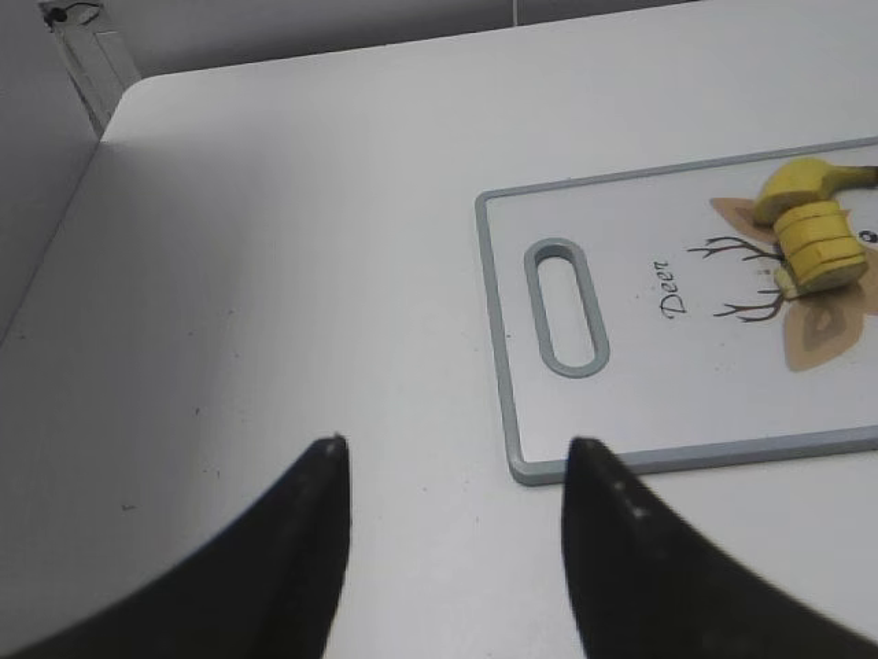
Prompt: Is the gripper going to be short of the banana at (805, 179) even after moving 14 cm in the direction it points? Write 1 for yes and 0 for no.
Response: 1

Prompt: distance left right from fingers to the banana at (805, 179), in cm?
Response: 21.9 right

